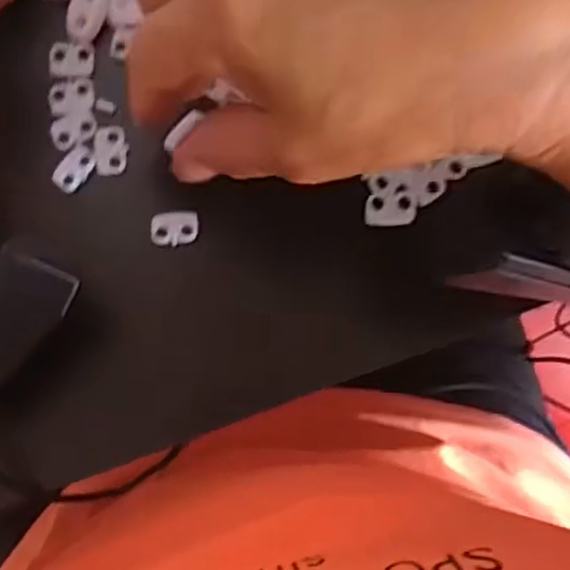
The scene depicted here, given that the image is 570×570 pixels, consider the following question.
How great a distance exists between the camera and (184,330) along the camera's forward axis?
0.305m

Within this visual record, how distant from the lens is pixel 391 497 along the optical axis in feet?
0.856

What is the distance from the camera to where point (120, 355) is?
29.8 centimetres

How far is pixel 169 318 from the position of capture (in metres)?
0.305

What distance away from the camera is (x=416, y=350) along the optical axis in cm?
29.4

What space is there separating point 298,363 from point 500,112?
0.456 ft

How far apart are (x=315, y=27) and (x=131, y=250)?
14.1 cm

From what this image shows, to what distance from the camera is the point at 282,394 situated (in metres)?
0.303

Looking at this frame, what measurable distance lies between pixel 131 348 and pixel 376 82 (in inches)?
6.18

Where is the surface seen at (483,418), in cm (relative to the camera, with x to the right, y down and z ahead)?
(10.6, 7.8, 41.1)

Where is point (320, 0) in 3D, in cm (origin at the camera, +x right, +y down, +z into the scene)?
(0.6, -6.7, 19.1)

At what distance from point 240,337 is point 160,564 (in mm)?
115

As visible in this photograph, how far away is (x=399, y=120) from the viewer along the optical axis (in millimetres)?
200

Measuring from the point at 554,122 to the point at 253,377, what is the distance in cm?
15.3

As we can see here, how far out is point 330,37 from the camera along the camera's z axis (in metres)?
0.192

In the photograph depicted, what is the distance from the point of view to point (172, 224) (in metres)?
0.286

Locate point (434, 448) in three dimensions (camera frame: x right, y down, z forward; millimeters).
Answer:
(67, 79, 337)
